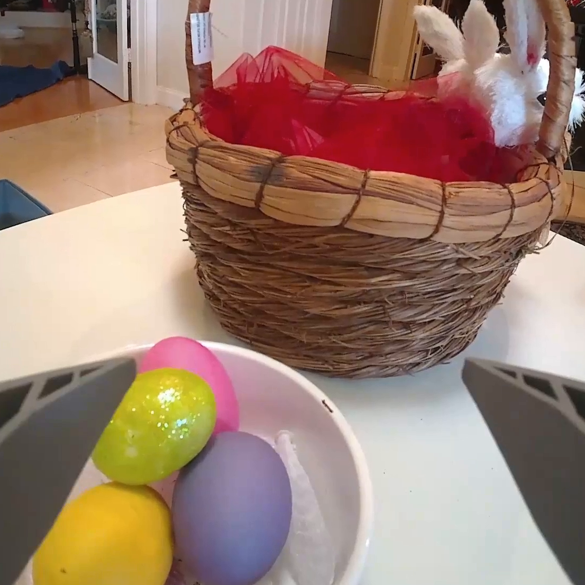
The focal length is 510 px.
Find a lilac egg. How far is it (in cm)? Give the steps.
Position in the image: (230, 503)
Opposite edges: (172, 510), (291, 510)
Size in pixels = 291 - 172 = 119 px
Physical size ~ 3.9 cm
Distance = focal length * physical size / size in pixels = 510 * 3.9 / 119 = 16.7 cm
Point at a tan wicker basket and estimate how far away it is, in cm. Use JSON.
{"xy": [343, 270], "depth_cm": 24.6}
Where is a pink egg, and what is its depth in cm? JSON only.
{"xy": [174, 353], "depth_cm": 20.4}
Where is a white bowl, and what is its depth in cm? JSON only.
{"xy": [277, 401], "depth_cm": 22.0}
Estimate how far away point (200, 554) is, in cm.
14.7
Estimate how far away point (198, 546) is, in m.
0.15
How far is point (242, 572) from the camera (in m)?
0.14
